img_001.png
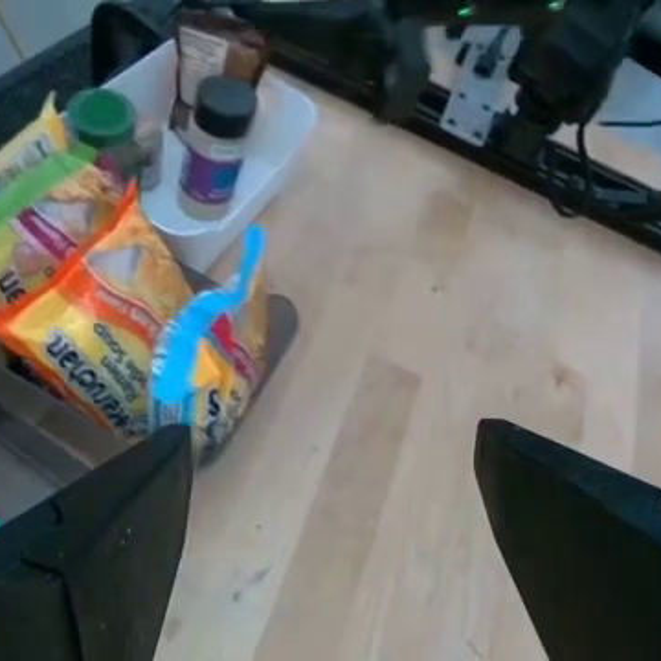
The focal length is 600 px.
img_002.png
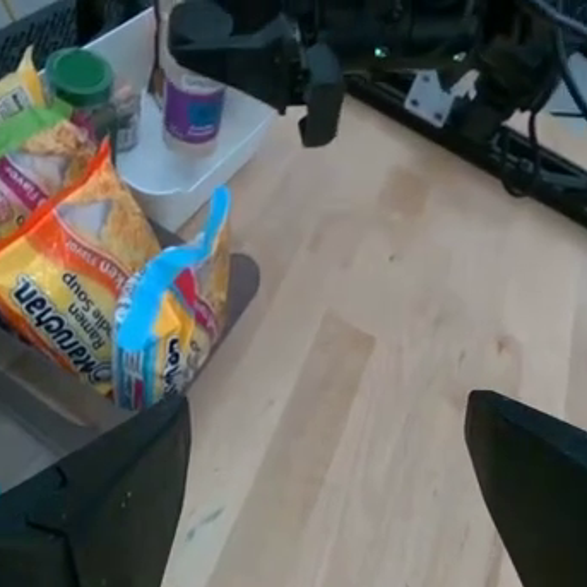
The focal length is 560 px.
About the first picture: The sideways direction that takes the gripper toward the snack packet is left.
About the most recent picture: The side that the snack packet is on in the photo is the left.
